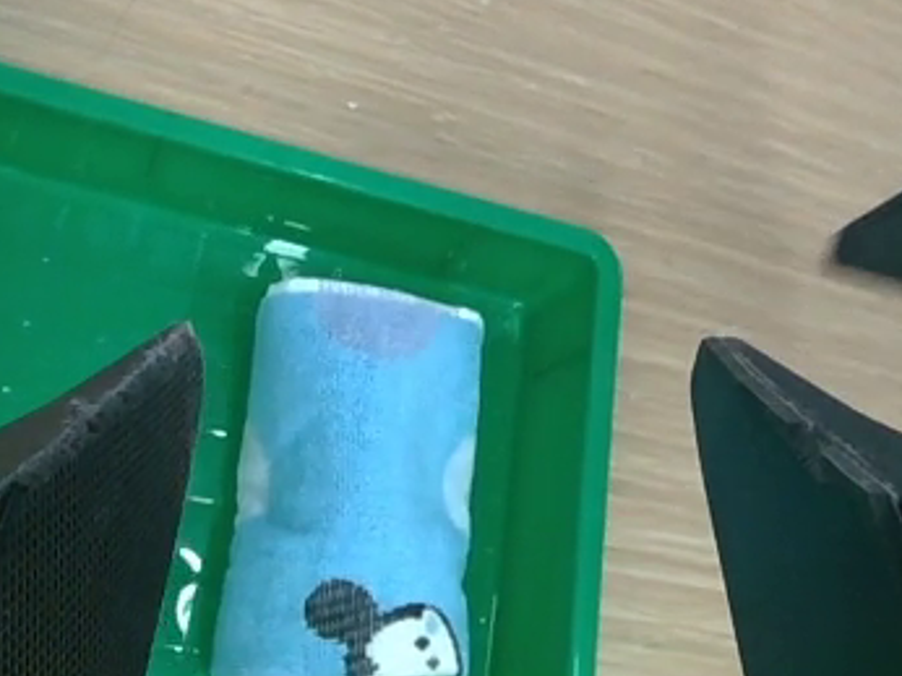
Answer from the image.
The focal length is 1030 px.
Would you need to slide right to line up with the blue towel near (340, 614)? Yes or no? no
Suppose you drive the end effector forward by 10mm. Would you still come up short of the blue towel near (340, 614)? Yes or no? yes
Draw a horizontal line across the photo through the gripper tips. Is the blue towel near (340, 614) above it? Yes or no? no
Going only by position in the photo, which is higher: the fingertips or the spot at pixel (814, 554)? the fingertips
